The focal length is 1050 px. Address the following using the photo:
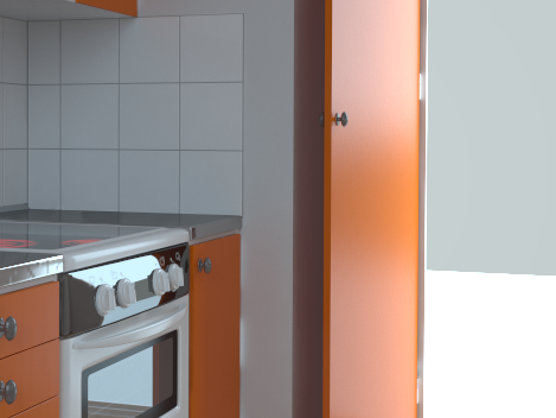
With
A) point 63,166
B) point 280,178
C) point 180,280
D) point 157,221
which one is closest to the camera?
point 180,280

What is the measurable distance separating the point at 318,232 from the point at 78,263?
1189 mm

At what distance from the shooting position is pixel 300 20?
285cm

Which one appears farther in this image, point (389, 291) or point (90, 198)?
point (389, 291)

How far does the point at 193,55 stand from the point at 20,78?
53cm

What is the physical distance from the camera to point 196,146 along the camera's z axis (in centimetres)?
290

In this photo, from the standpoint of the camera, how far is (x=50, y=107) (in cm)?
303

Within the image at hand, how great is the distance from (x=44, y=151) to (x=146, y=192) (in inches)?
13.6

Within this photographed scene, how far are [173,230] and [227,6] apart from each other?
727 millimetres

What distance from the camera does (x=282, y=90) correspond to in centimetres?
281

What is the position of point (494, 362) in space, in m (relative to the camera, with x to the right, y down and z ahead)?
(2.07, 1.46, 10.17)

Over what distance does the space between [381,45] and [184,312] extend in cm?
117

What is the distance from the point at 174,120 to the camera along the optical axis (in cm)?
291

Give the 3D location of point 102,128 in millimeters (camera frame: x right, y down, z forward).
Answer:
(-501, -228, 2979)

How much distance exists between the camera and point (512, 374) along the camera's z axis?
968cm

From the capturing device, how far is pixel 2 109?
2.93m

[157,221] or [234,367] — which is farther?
[234,367]

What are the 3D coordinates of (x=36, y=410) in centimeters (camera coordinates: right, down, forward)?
(-43, 35, 186)

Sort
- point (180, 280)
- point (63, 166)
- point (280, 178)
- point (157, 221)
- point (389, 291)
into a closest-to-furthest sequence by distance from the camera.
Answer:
point (180, 280) → point (157, 221) → point (280, 178) → point (63, 166) → point (389, 291)

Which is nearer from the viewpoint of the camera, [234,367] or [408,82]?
[234,367]

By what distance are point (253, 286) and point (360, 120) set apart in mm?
566

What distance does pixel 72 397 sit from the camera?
1991mm

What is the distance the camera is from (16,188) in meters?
3.01
